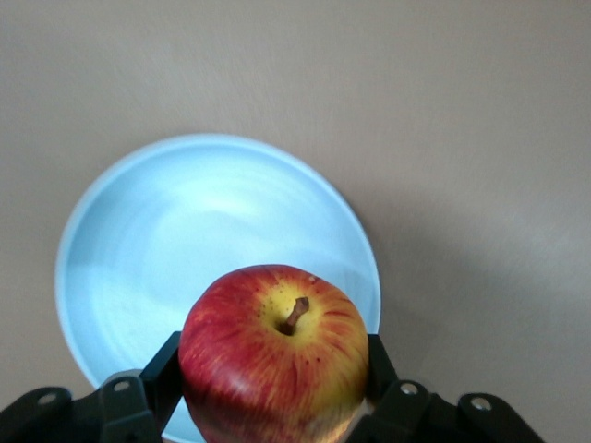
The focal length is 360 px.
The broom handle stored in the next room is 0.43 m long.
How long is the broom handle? The broom handle is 0.43 m long.
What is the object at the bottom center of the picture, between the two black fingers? A red and yellow apple
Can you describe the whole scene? A black gripper holds a red and yellow apple at the bottom of the view. Behind it, a round light blue plate rests on a plain grayish-beige surface, with a soft shadow to the right.
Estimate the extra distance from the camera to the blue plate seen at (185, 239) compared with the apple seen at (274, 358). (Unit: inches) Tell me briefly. Around 4.4 inches deeper.
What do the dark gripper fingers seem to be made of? They seem to be made of black plastic or metal, with metal screws.
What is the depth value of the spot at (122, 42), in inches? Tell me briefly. Looks like 8.5 inches.
